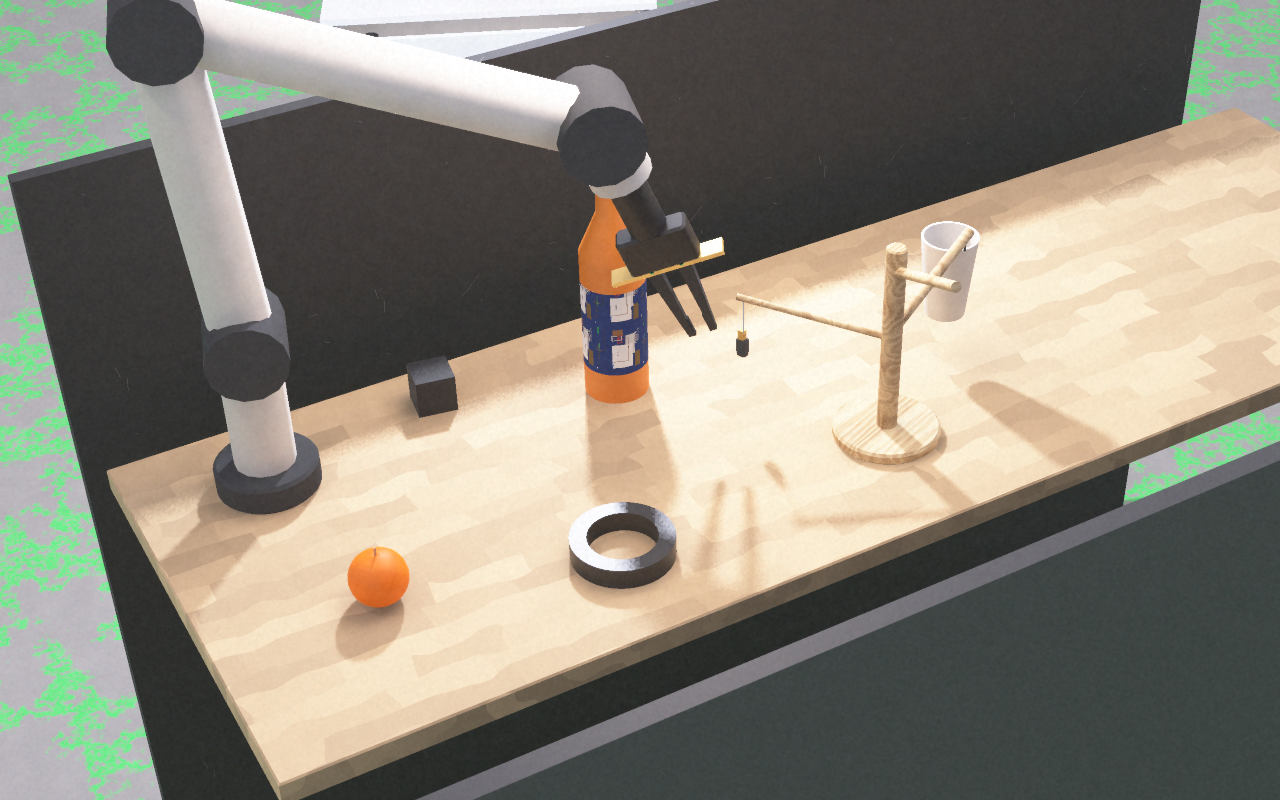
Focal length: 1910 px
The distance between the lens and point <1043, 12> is 266 cm.
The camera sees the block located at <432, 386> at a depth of 220 cm.
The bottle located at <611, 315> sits 216 cm from the camera.
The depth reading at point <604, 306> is 215 cm.
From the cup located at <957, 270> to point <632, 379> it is 39 cm.
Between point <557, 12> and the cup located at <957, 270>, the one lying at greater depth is point <557, 12>.
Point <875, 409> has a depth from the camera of 218 cm.
